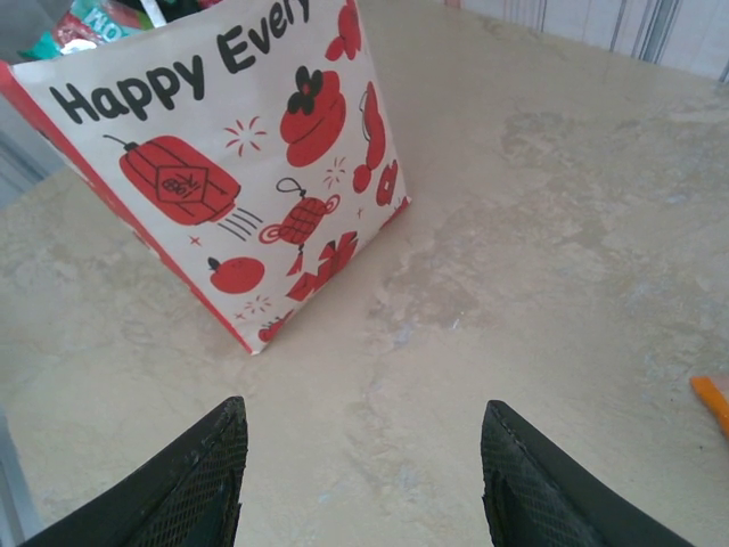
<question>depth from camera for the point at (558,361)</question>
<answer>Its depth is about 32.5 centimetres.</answer>
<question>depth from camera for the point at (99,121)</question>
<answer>Its depth is about 20.1 centimetres.</answer>
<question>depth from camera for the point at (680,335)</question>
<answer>Its depth is about 31.6 centimetres.</answer>
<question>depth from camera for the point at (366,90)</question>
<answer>Its depth is about 30.5 centimetres.</answer>
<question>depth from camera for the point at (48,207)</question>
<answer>Its depth is about 57.2 centimetres.</answer>
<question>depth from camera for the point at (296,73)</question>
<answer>Its depth is about 25.1 centimetres.</answer>
